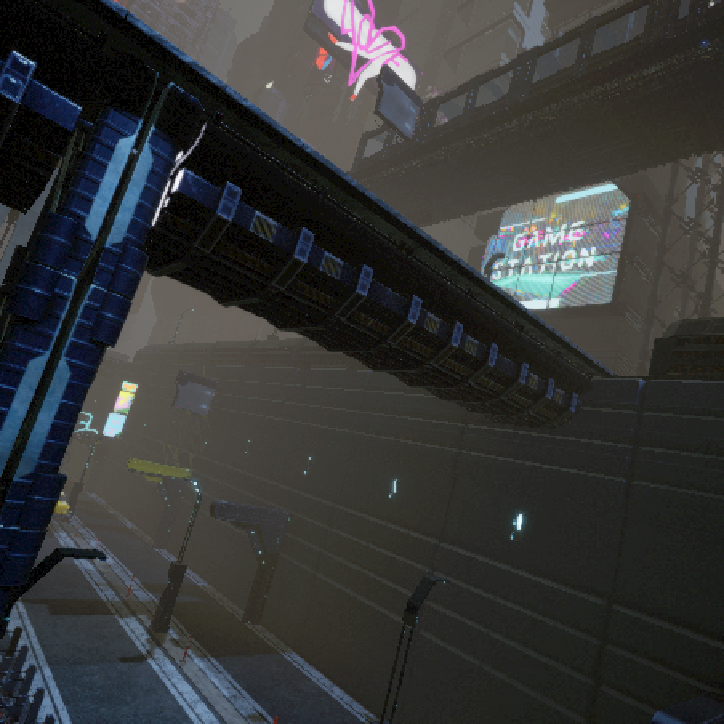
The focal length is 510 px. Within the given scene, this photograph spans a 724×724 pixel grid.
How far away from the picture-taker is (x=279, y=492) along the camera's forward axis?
2506cm

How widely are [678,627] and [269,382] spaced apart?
23156 mm

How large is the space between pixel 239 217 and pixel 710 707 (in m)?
12.2

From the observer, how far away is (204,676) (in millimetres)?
16835

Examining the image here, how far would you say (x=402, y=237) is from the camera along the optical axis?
9.95 meters

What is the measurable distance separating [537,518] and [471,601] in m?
3.30

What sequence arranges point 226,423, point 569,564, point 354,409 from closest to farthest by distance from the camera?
point 569,564 → point 354,409 → point 226,423

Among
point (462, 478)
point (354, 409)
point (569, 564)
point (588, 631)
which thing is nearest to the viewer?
point (588, 631)

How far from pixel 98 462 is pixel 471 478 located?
40.1m

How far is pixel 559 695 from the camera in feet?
40.5

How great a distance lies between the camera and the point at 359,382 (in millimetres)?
23154

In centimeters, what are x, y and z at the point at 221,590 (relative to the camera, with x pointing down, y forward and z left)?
(1171, 2667, 704)

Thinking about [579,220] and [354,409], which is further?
[579,220]

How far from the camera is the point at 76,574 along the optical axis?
24.2 meters

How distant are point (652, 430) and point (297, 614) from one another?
52.8 feet

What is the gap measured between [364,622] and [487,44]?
2182 inches

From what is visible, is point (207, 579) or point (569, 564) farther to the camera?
point (207, 579)

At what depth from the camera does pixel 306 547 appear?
22.1 m

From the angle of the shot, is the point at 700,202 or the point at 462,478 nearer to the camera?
the point at 462,478

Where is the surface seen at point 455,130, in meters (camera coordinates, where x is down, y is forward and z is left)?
(-10.95, 24.40, -4.54)

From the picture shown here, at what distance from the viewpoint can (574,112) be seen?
2000cm

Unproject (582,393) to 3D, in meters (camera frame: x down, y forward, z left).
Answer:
(0.93, 14.50, -6.52)

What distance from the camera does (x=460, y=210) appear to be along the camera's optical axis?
96.7ft
